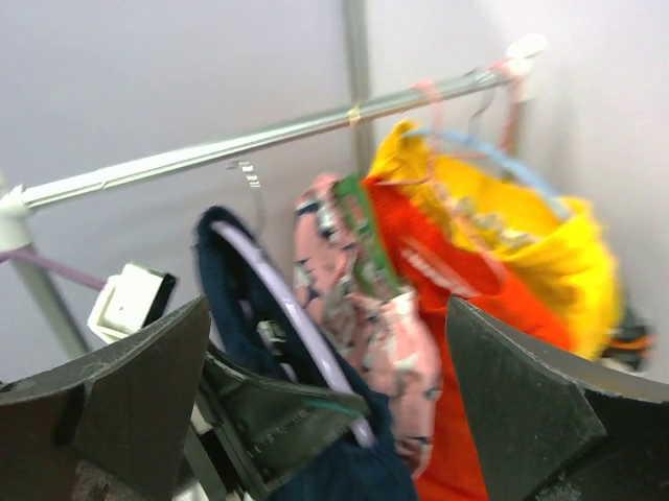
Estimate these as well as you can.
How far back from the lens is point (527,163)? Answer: 58.9 cm
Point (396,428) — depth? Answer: 36.1 cm
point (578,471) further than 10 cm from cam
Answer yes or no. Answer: no
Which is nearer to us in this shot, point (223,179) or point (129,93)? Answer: point (129,93)
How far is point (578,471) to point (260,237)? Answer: 71.5 cm
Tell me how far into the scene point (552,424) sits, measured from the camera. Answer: 7.7 cm
